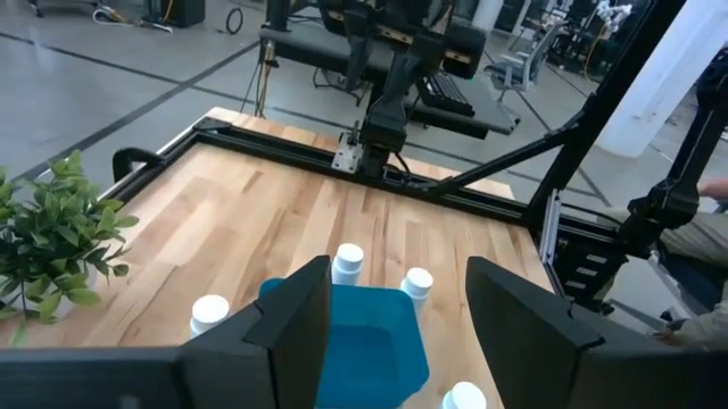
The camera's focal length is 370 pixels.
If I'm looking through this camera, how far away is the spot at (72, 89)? The spot at (72, 89) sits about 260.3 centimeters away.
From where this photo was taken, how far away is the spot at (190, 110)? It's 277.0 centimeters away.
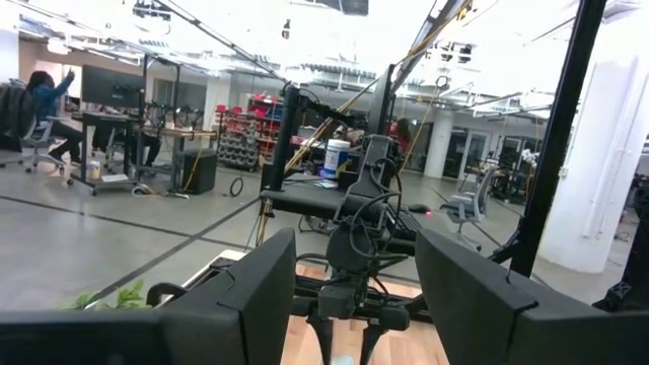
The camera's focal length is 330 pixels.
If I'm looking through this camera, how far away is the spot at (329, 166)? The spot at (329, 166) sits about 167.4 centimeters away.
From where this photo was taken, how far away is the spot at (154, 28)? It's 503.7 centimeters away.
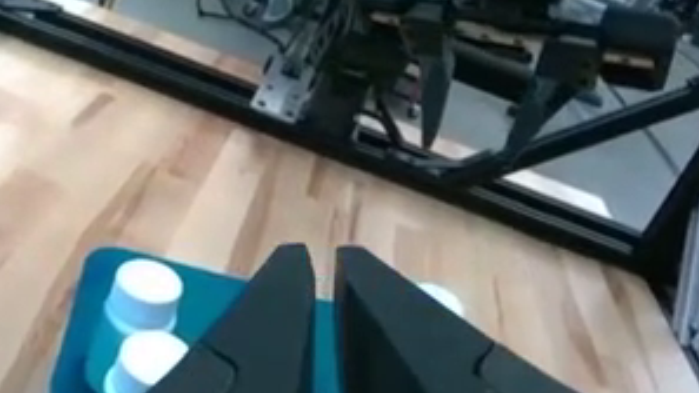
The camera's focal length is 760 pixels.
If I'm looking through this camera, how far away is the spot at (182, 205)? The spot at (182, 205) sits about 60.3 centimeters away.
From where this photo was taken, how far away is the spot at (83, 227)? It's 52.9 centimeters away.
